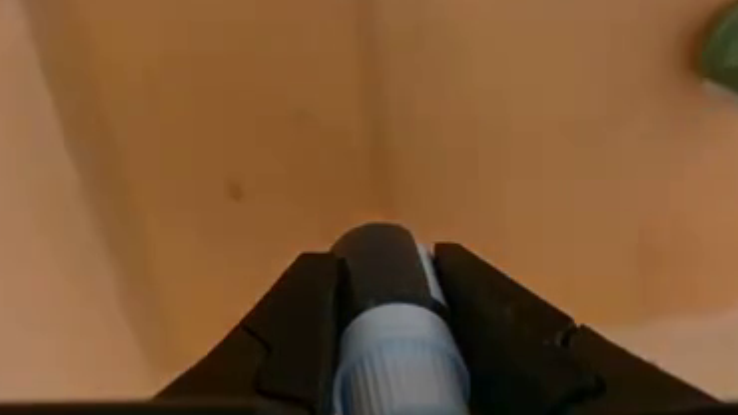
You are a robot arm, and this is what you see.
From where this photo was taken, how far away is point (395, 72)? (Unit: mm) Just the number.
107
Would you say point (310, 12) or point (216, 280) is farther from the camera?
point (216, 280)
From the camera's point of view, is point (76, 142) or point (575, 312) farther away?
point (575, 312)
